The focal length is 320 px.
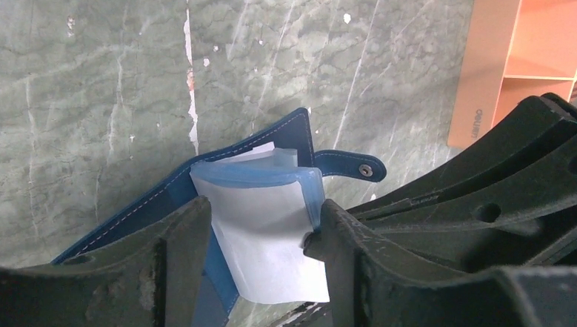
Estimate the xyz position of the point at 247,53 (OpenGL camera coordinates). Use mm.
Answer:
(-23, 60, -175)

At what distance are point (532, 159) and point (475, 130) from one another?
0.254 metres

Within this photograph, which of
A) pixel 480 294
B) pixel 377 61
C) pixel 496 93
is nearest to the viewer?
pixel 480 294

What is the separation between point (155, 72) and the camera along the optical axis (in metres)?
0.146

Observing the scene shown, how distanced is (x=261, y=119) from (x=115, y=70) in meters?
0.083

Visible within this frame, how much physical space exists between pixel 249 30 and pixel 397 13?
0.145m

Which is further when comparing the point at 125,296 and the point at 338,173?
the point at 338,173

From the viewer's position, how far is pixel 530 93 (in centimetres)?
36.2

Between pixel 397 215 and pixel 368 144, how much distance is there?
13.7 centimetres

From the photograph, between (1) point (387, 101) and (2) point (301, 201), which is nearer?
(2) point (301, 201)

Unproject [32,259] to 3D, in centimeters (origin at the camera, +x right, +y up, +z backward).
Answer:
(-10.9, -4.1, -13.0)

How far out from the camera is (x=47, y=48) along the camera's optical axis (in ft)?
0.384

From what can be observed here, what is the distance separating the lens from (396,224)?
14.2 centimetres

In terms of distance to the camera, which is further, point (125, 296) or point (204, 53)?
point (204, 53)

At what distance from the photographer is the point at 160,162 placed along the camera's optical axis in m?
0.158

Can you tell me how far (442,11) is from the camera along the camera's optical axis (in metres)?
0.302

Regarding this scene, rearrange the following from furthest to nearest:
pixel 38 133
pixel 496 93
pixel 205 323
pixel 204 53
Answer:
pixel 496 93 → pixel 205 323 → pixel 204 53 → pixel 38 133

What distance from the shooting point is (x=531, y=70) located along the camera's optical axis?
359 mm

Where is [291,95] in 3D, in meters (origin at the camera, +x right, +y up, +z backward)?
(0.002, 0.043, -0.204)

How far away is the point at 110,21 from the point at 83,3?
0.011 m

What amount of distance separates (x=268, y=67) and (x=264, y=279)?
12.0 cm

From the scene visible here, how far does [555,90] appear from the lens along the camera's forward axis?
34.7cm

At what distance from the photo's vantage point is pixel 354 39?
0.230 m
